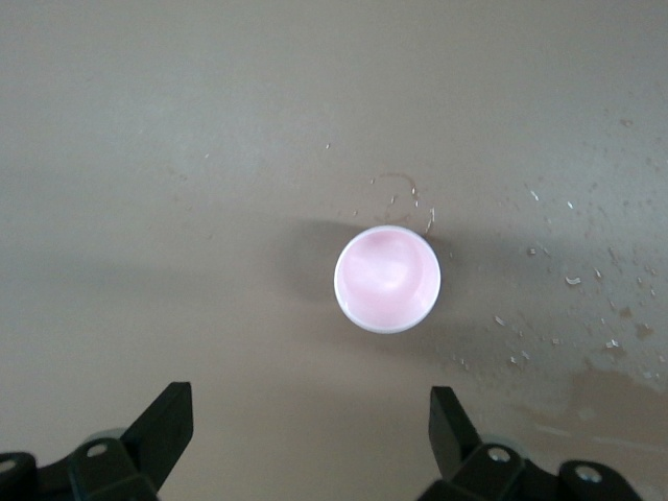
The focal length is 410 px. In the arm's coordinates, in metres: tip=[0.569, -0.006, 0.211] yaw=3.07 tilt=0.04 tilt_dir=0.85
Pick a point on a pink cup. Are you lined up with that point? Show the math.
Pink cup: at (387, 279)
Going straight down, the gripper lands at: (331, 294)
Gap right in the picture ≈ 0.049 m
Gap up in the picture ≈ 0.021 m
Picture right, in the arm's axes = (cos(yaw), sin(yaw)) = (cos(3.07), sin(3.07)) = (-0.997, 0.072)
Picture up, in the arm's axes = (-sin(yaw), cos(yaw)) = (-0.072, -0.997)
Move = gap right * picture right + gap up * picture up = 0.049 * (-0.997, 0.072) + 0.021 * (-0.072, -0.997) = (-0.050, -0.017) m
Target = tip + move = (0.569, -0.006) + (-0.050, -0.017) = (0.519, -0.023) m
Length of the move = sqrt((-0.050)^2 + (-0.017)^2) = 0.053 m
Lined up (within 0.02 m)? 0.053 >= 0.02, so no
